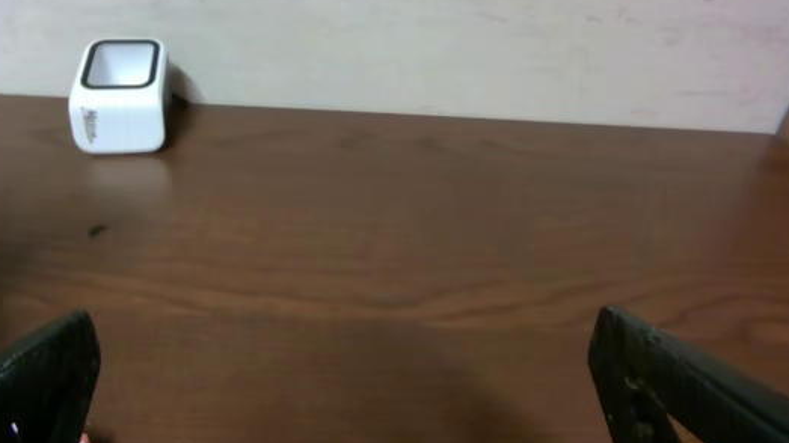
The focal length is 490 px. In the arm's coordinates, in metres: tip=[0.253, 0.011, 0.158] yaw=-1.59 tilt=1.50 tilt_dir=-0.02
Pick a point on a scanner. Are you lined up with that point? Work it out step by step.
Scanner: at (121, 97)
Spot straight below the gripper: below the image
Error right in the image ~ -0.203 m
Error up in the image ~ 0.370 m
Image right, in the arm's axes = (cos(yaw), sin(yaw)) = (cos(-1.59), sin(-1.59)) = (-0.019, -1.000)
Image up, in the arm's axes = (-sin(yaw), cos(yaw)) = (1.000, -0.019)
Move = error right * image right + error up * image up = -0.203 * (-0.019, -1.000) + 0.370 * (1.000, -0.019) = (0.374, 0.196) m
Target = tip + move = (0.253, 0.011) + (0.374, 0.196) = (0.627, 0.207) m
Distance to move = sqrt(0.374**2 + 0.196**2) = 0.422 m
Lined up (within 0.02 m)? 0.422 >= 0.02, so no
